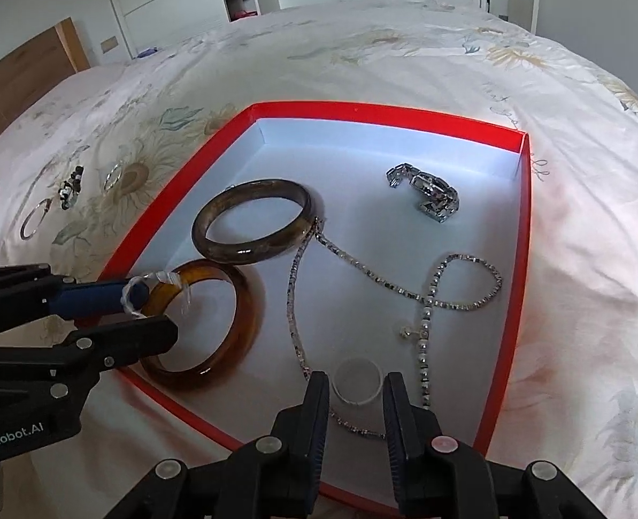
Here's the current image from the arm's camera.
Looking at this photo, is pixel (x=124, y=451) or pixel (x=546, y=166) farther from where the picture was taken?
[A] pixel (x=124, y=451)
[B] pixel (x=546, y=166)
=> [B] pixel (x=546, y=166)
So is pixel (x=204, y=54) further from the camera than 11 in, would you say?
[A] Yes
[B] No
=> [A] Yes
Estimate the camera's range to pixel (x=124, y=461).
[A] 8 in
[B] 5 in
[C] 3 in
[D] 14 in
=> [B] 5 in
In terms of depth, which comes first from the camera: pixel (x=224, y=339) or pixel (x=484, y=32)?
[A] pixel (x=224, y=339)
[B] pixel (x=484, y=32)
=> [A] pixel (x=224, y=339)
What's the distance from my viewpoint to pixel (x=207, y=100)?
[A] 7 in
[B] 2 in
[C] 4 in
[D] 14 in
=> [D] 14 in
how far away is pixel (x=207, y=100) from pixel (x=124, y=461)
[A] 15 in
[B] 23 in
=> [A] 15 in
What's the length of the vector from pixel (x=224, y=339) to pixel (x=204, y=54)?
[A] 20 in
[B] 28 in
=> [B] 28 in
